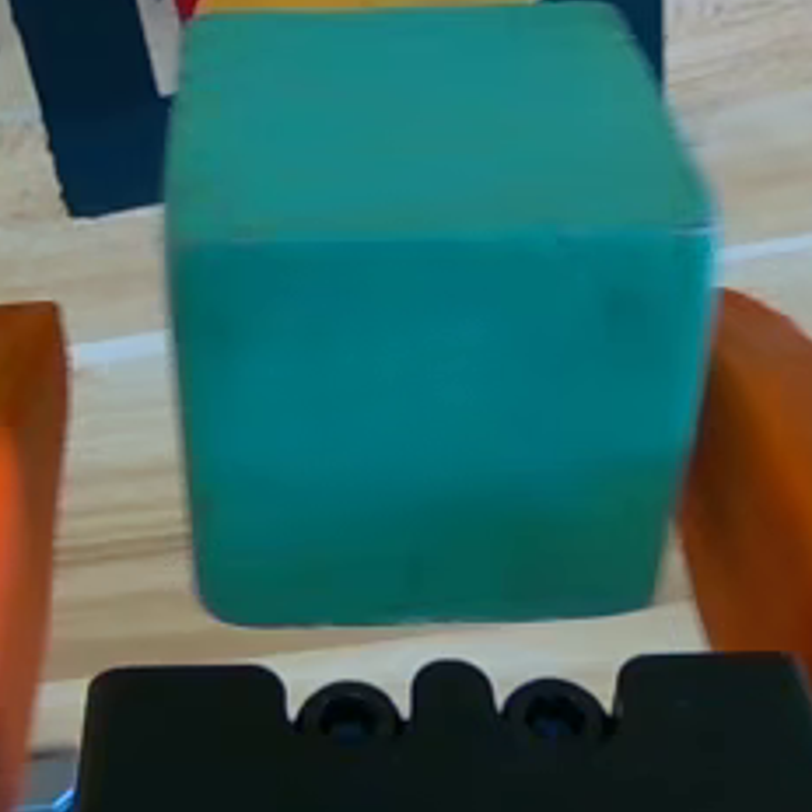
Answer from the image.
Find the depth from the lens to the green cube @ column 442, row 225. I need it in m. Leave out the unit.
0.098
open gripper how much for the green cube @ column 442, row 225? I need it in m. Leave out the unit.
0.039
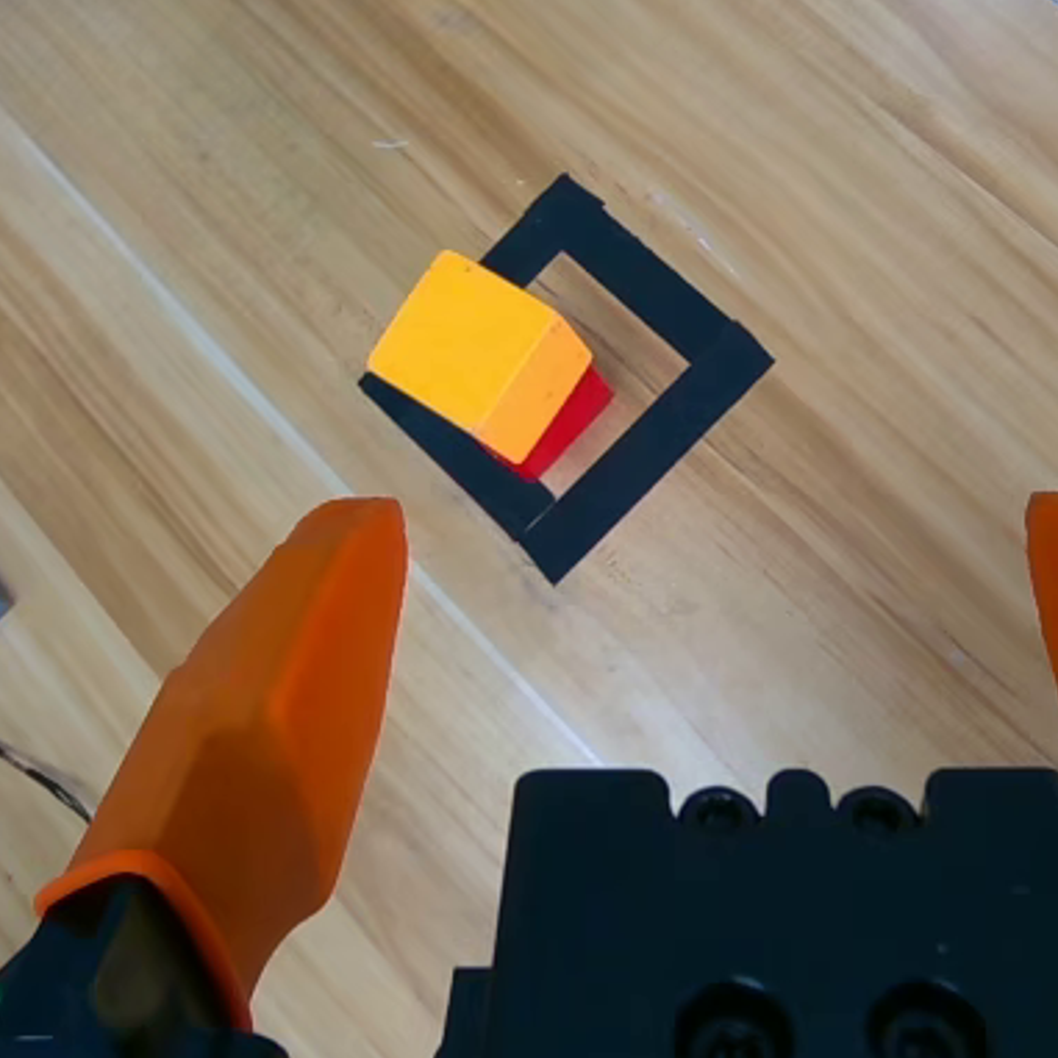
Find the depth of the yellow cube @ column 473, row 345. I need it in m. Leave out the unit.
0.284
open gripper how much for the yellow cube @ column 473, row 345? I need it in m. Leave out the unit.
0.051
